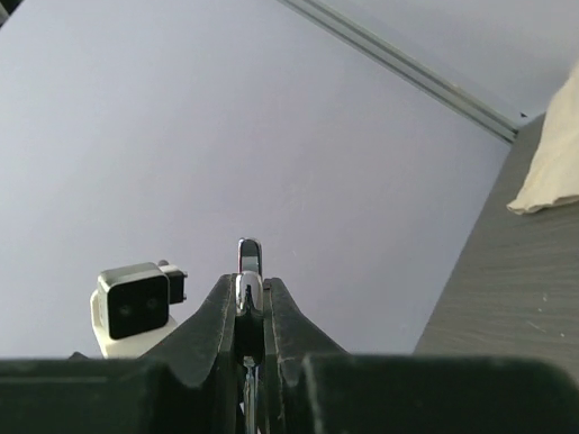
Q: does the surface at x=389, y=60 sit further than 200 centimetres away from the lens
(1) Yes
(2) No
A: 2
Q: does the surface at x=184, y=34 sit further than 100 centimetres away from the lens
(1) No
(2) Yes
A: 1
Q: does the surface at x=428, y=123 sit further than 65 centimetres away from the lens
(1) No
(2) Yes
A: 2
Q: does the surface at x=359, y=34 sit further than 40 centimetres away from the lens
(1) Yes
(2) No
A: 1
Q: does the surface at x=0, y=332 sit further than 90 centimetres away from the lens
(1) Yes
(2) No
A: 2
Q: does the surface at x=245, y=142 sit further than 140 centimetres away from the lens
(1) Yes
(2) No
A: 2
